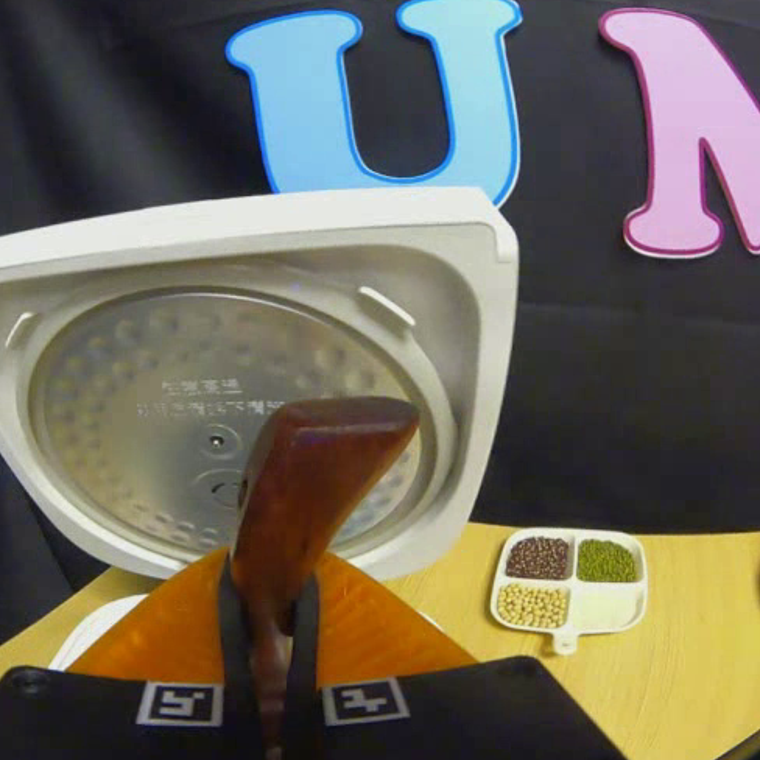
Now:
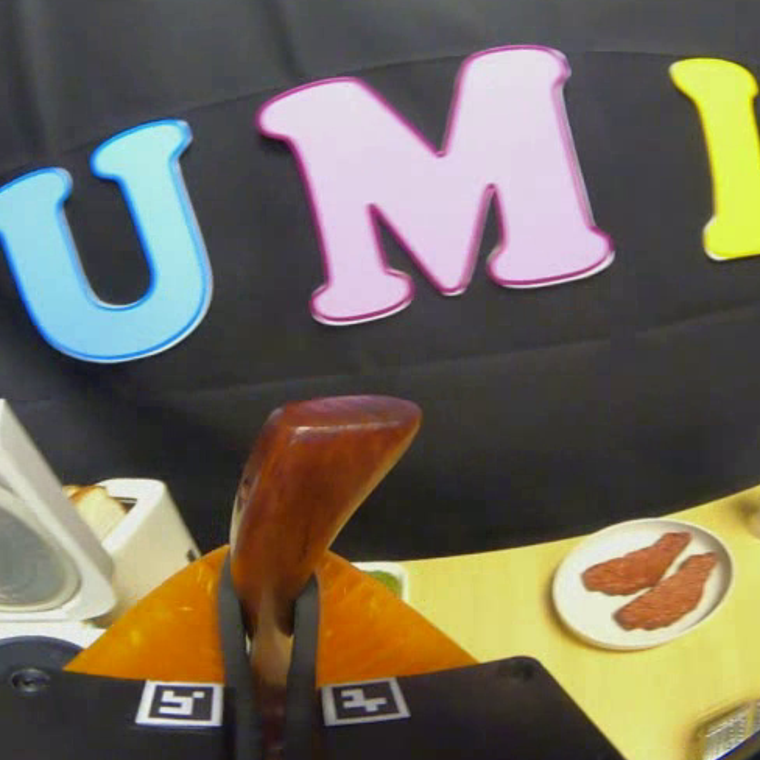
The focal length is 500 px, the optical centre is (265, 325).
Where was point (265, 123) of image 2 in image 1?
[607, 29]
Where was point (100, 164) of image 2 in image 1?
[408, 18]
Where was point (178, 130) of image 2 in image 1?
[509, 8]
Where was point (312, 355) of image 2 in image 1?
[604, 283]
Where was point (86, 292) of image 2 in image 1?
[353, 154]
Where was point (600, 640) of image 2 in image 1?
out of view
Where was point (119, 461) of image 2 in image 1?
hidden
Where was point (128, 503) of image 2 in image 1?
hidden
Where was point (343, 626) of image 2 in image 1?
on the gripper
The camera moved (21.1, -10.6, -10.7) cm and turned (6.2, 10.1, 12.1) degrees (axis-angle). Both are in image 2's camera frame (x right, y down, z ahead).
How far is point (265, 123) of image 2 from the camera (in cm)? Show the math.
In image 1: (607, 29)
Lens distortion: too large to triangulate
Depth ≈ 53.4 cm
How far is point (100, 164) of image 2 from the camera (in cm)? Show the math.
In image 1: (408, 18)
Lens distortion: too large to triangulate
Depth ≈ 58.5 cm
